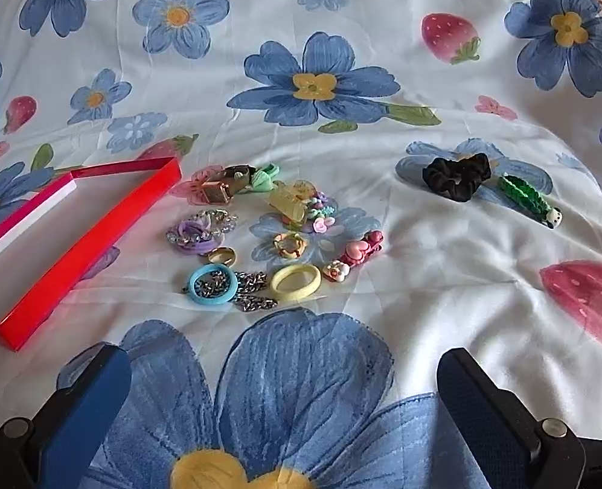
* **the spot at pixel column 519, row 363 observed depth (inches):** 7
* **the spot at pixel column 418, row 47 vs the spot at pixel column 505, row 333 nearer:** spot at pixel column 505, row 333
* **the spot at pixel column 62, row 52 depth (from camera) (inches):** 23
* **camera-to-spot at pixel column 290, row 444 distance (inches):** 6
* **depth reading for the spot at pixel column 346, row 465 (inches):** 6
